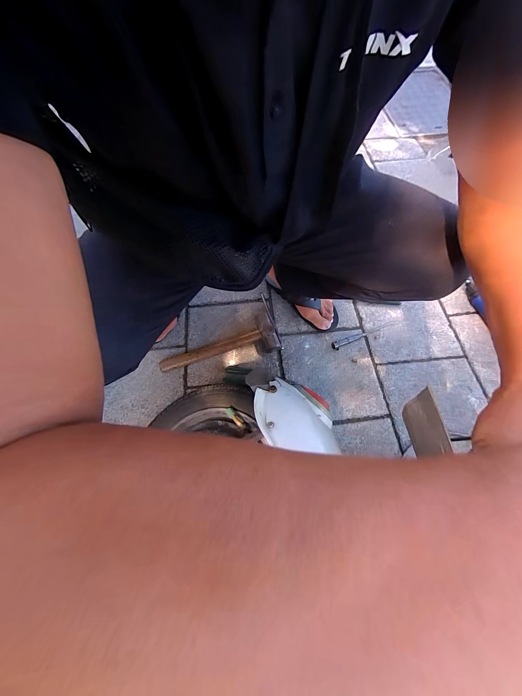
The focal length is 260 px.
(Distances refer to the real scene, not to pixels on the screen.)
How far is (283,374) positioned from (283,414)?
267 millimetres

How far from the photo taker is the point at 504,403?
25.5 cm

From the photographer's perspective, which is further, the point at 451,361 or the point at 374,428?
the point at 451,361

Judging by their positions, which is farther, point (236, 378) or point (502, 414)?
point (236, 378)

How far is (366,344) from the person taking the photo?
2.302 ft

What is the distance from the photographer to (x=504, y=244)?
247 millimetres

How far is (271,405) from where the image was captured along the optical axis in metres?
0.42

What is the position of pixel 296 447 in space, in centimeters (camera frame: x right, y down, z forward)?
(5.2, 14.8, 38.1)

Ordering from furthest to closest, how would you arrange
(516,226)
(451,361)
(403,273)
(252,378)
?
(451,361), (252,378), (403,273), (516,226)

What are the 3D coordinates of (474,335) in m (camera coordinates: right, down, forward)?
(0.589, -0.035, 0.704)

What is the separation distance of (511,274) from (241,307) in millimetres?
599

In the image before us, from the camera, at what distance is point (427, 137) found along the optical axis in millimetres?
1071

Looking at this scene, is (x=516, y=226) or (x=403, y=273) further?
(x=403, y=273)

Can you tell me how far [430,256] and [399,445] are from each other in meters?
0.44

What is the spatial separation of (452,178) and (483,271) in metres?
0.70

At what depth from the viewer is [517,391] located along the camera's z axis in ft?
0.81

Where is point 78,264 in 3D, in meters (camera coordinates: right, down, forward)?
(-0.068, -0.031, 0.096)

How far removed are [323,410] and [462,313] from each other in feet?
1.99

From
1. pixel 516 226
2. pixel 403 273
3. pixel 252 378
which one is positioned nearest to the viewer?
pixel 516 226

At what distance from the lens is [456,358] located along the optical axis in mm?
677

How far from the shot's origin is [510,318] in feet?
0.84

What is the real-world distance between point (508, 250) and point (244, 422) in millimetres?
403

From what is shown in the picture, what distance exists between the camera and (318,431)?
0.39m
